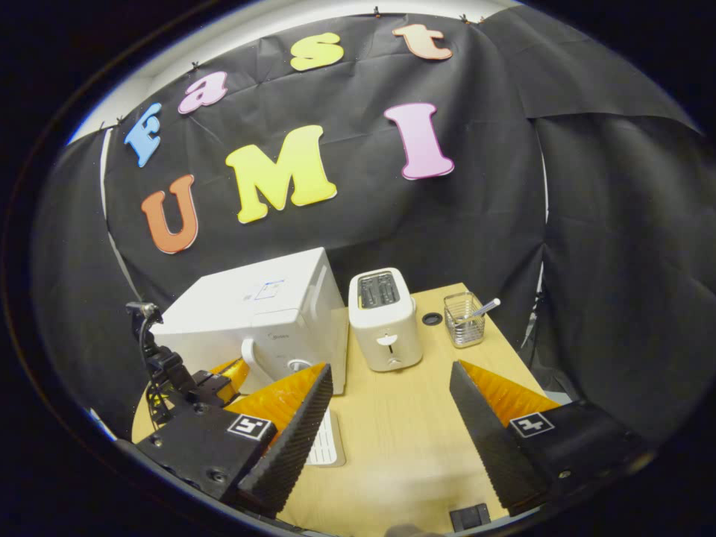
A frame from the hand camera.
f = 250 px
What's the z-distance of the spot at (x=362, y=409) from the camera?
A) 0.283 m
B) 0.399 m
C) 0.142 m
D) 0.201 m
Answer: B)
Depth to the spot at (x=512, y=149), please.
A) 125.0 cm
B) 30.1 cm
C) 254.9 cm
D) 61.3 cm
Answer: D)
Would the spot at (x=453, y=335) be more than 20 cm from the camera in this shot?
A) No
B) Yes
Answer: B)
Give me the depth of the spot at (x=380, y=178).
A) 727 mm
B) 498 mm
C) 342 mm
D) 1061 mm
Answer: A)
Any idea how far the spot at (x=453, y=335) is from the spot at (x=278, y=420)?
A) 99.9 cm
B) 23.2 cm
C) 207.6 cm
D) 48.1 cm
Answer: D)
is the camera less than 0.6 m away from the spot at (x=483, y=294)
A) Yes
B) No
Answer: B)
